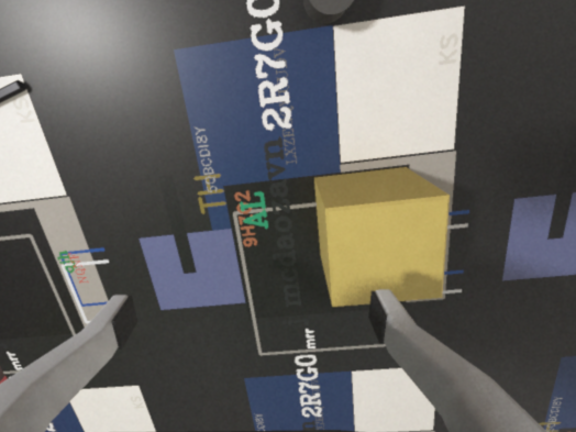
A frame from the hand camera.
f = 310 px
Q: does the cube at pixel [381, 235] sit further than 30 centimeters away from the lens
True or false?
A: False
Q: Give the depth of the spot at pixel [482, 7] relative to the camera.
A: 15.2 centimeters
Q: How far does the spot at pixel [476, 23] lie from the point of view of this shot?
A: 15.4 centimeters
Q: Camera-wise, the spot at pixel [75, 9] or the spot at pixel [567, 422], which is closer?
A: The spot at pixel [75, 9]
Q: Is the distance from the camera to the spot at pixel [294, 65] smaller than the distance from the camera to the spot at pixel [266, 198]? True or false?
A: True
